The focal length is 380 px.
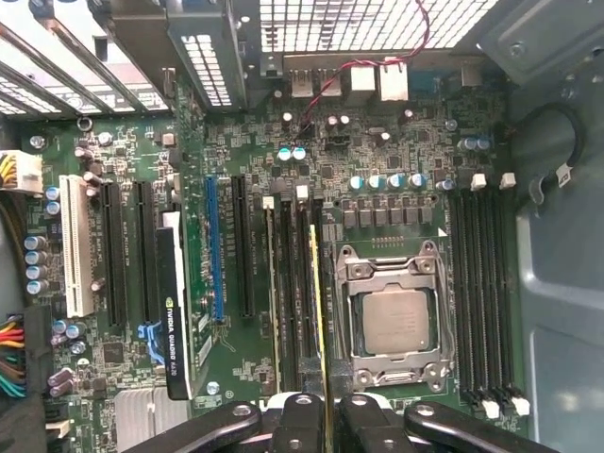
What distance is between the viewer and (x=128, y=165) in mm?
239

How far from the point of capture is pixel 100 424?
0.236 meters

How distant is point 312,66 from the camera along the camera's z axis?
226 millimetres

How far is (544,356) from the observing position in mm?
239

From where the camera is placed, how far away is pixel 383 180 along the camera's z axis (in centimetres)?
25.0

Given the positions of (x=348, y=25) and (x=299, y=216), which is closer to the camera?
(x=348, y=25)

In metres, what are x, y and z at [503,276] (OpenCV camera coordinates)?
(0.139, 0.030, 0.254)

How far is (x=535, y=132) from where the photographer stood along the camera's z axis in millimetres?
233

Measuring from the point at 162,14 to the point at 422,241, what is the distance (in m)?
0.196

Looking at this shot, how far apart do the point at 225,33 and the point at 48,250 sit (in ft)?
0.579

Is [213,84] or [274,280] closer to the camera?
[213,84]

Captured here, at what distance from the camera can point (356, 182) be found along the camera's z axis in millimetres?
242

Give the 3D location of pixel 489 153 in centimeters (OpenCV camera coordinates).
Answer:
(13.0, -5.4, 25.6)

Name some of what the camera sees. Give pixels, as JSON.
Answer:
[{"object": "ram", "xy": [318, 311]}]

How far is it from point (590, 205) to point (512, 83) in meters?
0.099

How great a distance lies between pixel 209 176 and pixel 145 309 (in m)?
0.093

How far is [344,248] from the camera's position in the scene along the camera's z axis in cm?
24.7
